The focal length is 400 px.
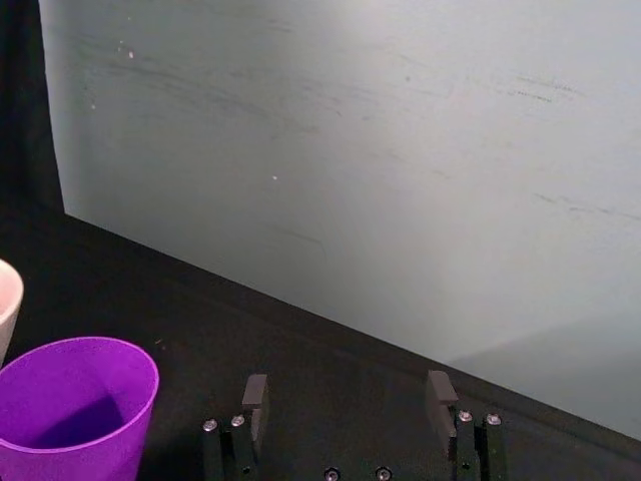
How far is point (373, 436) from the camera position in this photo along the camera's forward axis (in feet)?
0.951

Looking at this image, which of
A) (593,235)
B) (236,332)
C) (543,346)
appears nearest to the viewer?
(236,332)

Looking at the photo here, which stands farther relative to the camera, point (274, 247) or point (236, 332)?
point (274, 247)

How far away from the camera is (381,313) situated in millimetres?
719

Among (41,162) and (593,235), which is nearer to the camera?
(593,235)

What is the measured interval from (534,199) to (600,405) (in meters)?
0.365

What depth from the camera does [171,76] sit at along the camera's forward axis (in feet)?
2.323

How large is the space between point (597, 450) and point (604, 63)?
46.7cm

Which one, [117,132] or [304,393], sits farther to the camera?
[117,132]

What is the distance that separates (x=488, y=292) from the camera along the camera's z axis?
64.5cm

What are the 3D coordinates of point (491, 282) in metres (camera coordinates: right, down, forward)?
(0.279, 0.067, 0.639)

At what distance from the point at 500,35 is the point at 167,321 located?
55.2 cm

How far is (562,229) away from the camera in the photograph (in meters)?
0.582

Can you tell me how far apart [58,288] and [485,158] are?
561 mm

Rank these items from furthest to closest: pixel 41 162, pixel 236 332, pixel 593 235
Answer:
pixel 41 162 → pixel 593 235 → pixel 236 332

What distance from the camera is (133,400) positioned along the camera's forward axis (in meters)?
0.184

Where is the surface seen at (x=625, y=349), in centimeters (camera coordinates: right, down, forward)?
(47.2, 16.7, 60.3)

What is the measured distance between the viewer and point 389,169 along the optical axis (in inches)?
25.04

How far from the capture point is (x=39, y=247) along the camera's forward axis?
0.405m

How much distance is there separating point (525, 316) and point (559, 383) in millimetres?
134

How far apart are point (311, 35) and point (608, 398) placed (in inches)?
29.54

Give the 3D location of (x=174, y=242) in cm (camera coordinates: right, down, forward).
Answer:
(-30.1, 0.2, 81.8)

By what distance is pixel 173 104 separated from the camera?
72.3 cm
